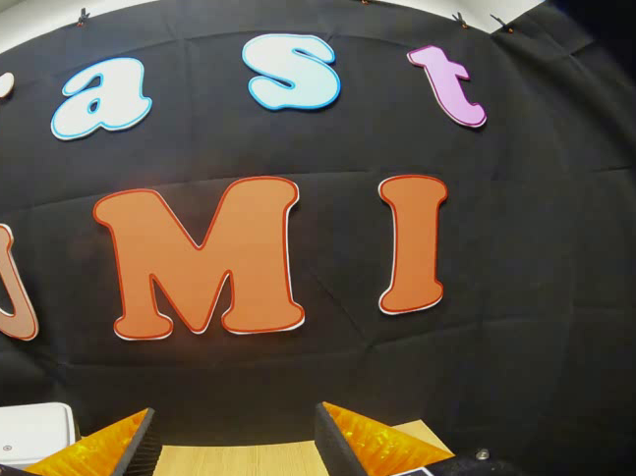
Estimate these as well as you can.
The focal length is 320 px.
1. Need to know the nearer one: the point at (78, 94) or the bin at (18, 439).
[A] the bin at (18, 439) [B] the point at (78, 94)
[A]
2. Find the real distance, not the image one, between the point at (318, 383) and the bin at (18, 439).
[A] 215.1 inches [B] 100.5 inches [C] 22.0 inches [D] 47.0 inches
[C]
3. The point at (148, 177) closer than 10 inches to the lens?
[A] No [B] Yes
[A]
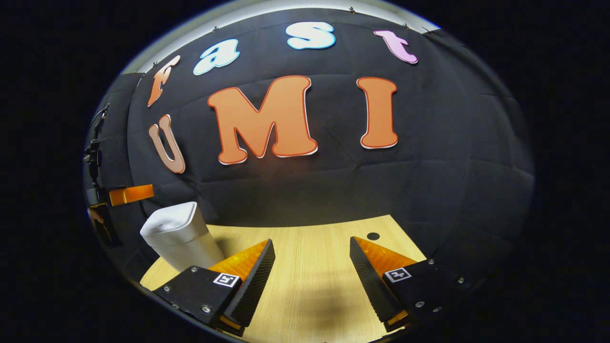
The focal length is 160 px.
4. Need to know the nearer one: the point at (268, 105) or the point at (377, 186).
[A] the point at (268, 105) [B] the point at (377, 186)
[A]
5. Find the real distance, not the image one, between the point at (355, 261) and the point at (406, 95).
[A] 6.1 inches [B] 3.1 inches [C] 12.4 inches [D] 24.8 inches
[D]
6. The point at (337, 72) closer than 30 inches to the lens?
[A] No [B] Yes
[B]
